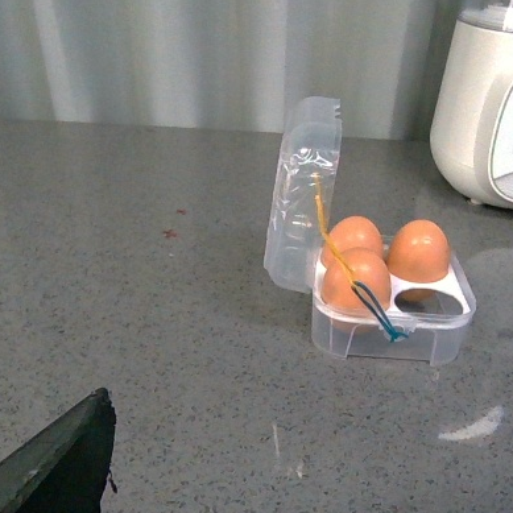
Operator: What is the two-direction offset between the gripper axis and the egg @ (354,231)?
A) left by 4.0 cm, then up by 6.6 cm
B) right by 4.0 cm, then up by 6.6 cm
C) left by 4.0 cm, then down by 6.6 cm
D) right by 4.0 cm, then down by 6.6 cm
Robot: D)
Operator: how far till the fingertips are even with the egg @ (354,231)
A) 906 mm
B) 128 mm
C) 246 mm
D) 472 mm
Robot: C)
